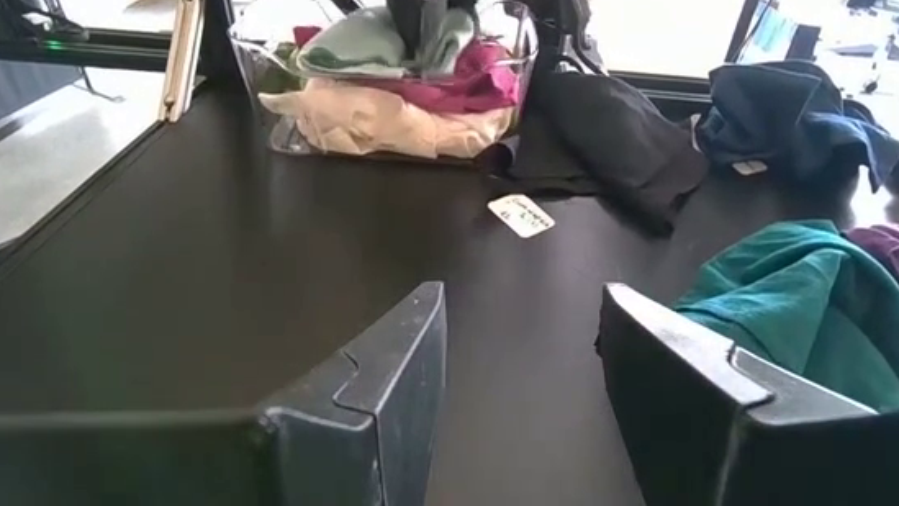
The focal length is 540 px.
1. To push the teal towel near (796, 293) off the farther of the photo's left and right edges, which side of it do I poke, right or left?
right
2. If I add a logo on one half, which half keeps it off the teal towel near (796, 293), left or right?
left
